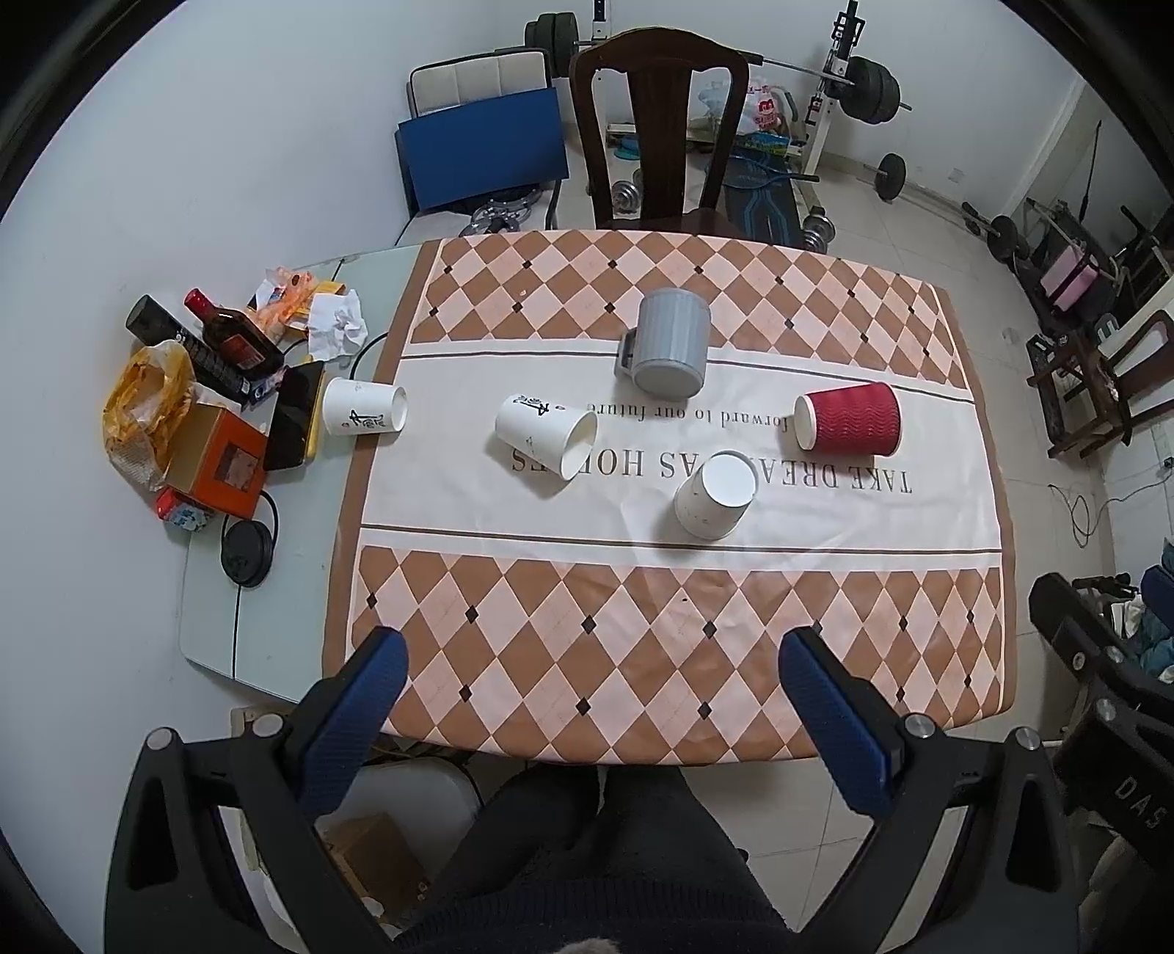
[INFO] depth at the dark wooden chair: 81.6 cm
[INFO] depth at the orange box: 40.2 cm
[INFO] depth at the white paper cup at (x=715, y=495): 37.6 cm
[INFO] depth at the bottle: 44.4 cm
[INFO] depth at the grey mug: 43.2 cm
[INFO] depth at the checked tablecloth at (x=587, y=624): 43.3 cm
[INFO] the white paper cup at (x=715, y=495) physical width: 5.9 cm
